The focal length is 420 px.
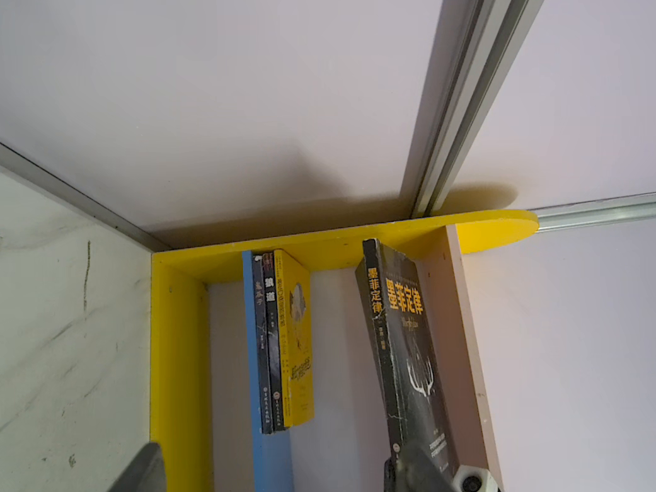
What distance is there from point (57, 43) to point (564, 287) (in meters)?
0.75

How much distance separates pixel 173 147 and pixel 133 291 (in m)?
0.21

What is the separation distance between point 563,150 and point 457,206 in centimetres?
16.8

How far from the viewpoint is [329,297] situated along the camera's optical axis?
0.74 m

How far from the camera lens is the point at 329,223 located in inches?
26.22

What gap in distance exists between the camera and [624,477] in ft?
2.23

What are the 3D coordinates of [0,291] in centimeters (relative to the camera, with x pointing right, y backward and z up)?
(-25.8, -31.3, -3.3)

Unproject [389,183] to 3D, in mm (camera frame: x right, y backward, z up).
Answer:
(74, -548, 76)

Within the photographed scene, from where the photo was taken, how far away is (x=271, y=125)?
1.265 ft

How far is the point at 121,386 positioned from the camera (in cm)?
47.3

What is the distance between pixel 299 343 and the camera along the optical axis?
0.60 meters

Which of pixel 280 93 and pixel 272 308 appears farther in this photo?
pixel 272 308

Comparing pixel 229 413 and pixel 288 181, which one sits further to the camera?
pixel 229 413

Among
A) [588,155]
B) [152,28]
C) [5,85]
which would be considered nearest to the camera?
[152,28]

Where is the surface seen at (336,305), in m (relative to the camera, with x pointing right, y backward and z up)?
(0.010, -0.735, -0.093)

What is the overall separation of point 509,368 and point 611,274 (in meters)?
0.22

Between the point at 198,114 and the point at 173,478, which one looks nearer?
the point at 198,114

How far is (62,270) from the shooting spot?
387 millimetres

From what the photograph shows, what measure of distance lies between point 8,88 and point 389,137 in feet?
1.08

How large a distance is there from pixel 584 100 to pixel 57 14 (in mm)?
429

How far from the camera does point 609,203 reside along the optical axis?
2.377ft

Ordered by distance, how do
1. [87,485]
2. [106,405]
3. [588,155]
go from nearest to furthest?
[87,485] < [106,405] < [588,155]

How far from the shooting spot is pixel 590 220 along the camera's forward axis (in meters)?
0.73
